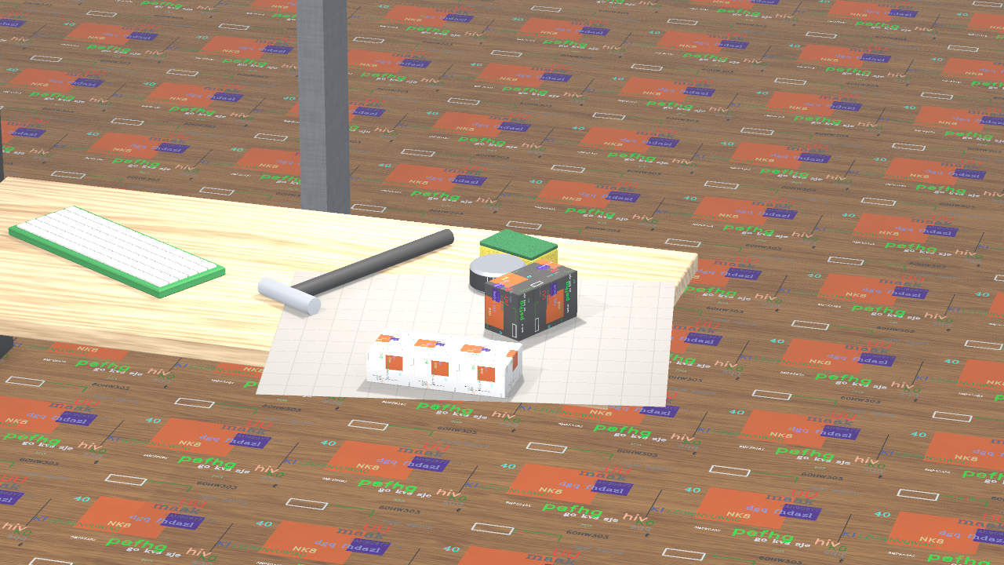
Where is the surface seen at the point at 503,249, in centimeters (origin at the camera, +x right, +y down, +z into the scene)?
(0.3, -4.9, 556.2)

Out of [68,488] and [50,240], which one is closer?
[50,240]

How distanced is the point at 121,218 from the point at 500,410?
5.058ft

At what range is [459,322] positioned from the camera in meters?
5.40

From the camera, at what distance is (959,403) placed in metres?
7.18

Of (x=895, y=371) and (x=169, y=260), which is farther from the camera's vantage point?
(x=895, y=371)

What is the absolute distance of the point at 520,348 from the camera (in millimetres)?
5203

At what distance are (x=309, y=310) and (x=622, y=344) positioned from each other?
46.6cm

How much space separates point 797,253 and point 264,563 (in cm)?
178.1

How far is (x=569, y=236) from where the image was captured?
7.97 m

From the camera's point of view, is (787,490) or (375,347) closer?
(375,347)

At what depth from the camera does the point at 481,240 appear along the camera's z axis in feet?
18.35

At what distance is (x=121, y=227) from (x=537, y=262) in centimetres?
69.6

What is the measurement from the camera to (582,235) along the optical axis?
7980mm

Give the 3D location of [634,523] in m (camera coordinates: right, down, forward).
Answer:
(0.239, 0.435, 6.704)

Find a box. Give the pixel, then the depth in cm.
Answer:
(444,362), 515.6 cm

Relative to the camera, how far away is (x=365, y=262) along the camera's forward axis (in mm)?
5542

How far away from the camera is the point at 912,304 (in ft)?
25.04

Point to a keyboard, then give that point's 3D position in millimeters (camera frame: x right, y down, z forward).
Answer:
(117, 251), at (-582, -47, 5602)
